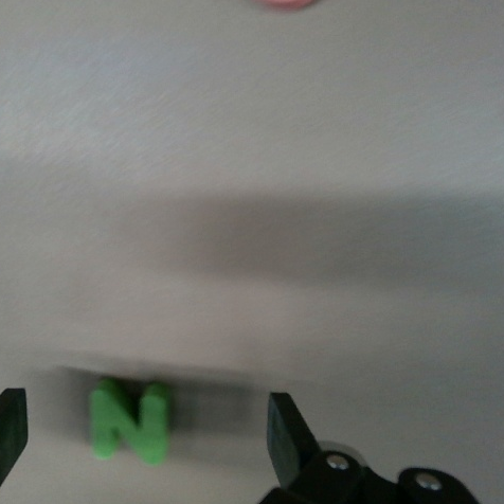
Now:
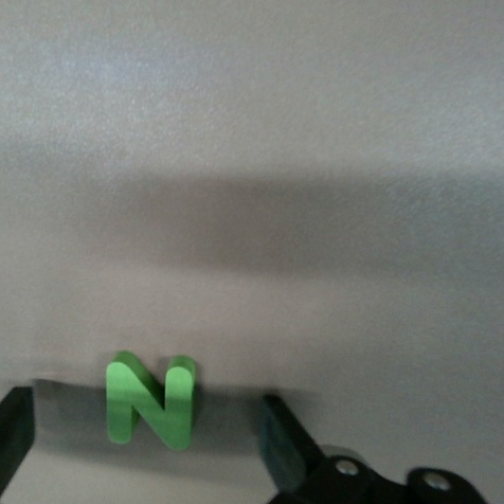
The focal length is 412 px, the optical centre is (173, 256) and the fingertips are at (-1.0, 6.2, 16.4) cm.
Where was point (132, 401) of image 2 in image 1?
[112, 424]
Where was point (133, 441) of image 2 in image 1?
[118, 452]
